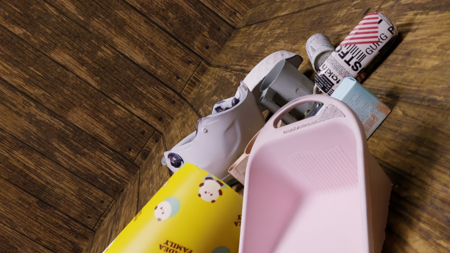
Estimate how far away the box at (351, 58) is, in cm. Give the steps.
Edges: (389, 20), (322, 92)
Real size ≈ 17.7 cm
Size in the image = √((389 − 322)² + (92 − 20)²) = 98 px
Focal length ≈ 490 px
Depth = focal length × real size / size in the image = 490 × 17.7 / 98 = 88.5 cm
